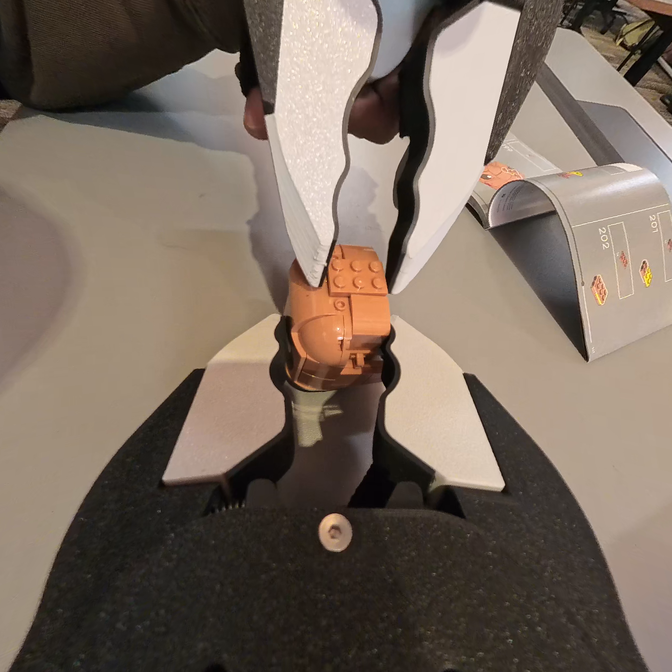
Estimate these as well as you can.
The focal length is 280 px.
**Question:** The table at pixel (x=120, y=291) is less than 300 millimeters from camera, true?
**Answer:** Yep.

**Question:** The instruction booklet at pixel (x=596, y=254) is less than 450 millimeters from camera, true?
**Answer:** Yep.

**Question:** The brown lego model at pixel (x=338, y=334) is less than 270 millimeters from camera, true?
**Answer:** Yep.

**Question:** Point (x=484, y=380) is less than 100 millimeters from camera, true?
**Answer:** Nope.

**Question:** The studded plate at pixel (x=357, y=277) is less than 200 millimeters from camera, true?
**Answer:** Yep.

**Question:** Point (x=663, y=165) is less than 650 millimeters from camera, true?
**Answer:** Yep.

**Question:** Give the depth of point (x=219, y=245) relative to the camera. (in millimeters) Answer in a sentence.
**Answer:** The camera is 197 millimeters from point (x=219, y=245).

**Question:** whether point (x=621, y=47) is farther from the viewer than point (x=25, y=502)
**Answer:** Yep.

